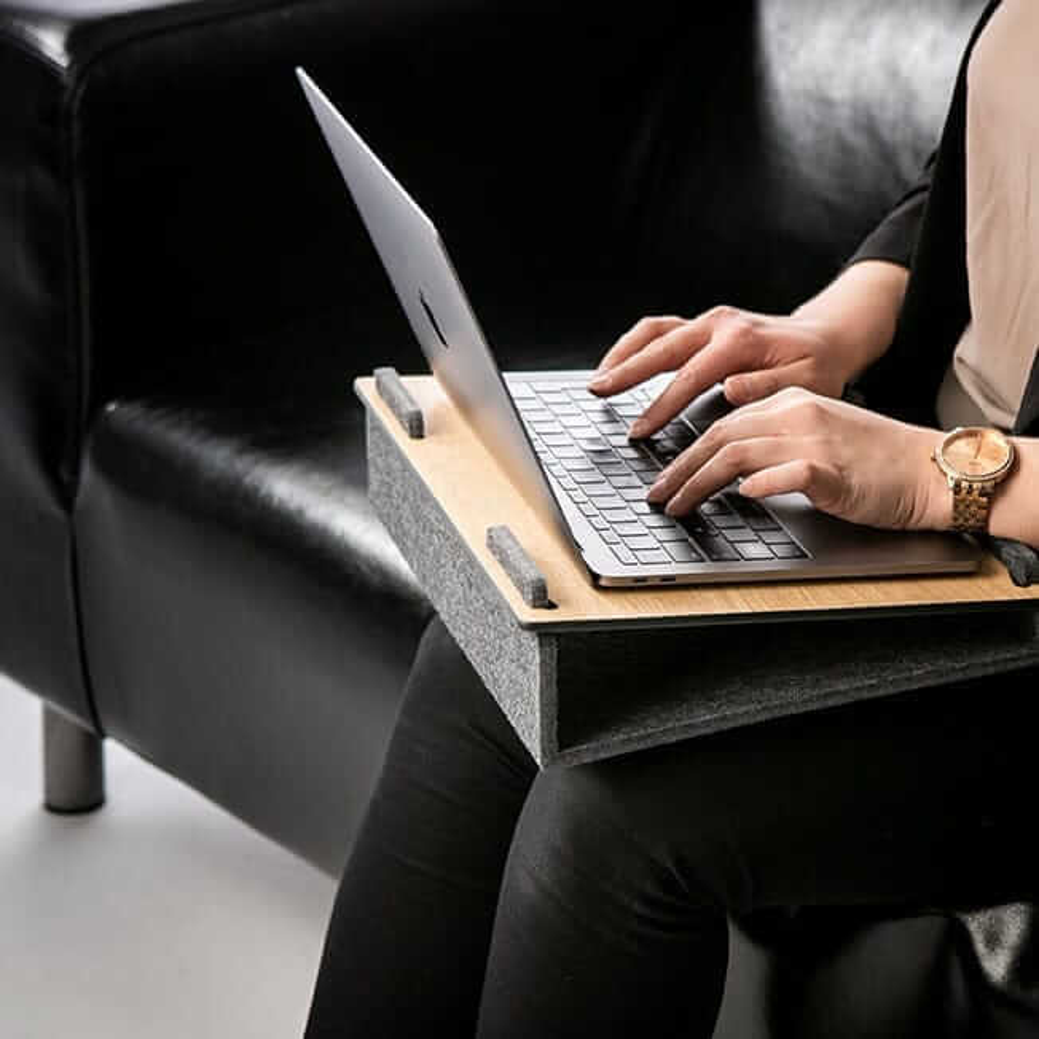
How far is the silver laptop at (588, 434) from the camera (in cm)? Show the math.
Edge pixels: (295, 77), (980, 568)
Actual size ≈ 44.9 cm
Apparent size = √((980 − 295)² + (568 − 77)²) = 843 px
Focal length ≈ 3950 px
Depth = focal length × actual size ÷ apparent size = 3950 × 44.9 ÷ 843 = 210.4 cm
